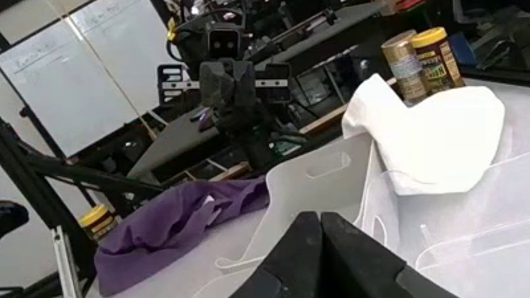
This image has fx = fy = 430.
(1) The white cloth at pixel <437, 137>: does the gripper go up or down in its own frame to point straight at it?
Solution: Move the gripper down.
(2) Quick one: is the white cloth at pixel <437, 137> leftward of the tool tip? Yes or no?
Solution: no
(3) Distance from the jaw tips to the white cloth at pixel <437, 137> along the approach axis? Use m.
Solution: Something like 0.351 metres.
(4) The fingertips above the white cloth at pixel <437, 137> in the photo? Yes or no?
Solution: No.
